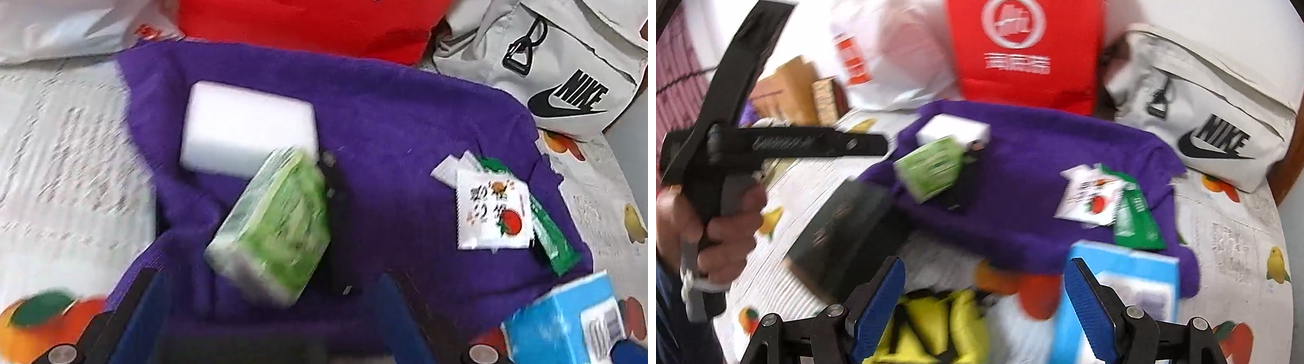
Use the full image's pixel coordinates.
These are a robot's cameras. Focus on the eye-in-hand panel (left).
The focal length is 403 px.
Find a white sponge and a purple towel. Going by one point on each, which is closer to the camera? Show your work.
White sponge: pixel (247, 137), depth ≈ 23.5 cm
Purple towel: pixel (385, 137), depth ≈ 31.5 cm
Depths: 23.5 < 31.5
Closer: white sponge
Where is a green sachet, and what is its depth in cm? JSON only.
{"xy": [552, 235], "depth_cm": 25.9}
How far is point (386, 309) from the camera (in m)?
0.106
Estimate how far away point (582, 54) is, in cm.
32.0
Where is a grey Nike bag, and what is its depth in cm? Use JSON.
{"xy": [554, 72], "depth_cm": 33.3}
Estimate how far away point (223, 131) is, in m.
0.232
